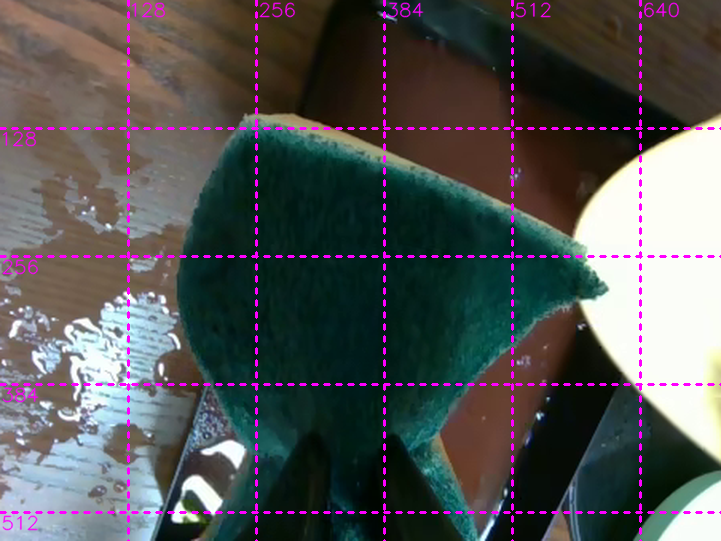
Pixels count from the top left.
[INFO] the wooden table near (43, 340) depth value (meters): 0.210
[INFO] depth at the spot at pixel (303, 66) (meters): 0.211
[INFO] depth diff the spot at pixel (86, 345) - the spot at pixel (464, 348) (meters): 0.126
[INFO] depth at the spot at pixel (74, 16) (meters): 0.185
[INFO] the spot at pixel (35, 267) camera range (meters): 0.202
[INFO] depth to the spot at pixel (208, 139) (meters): 0.208
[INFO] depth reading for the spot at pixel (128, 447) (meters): 0.231
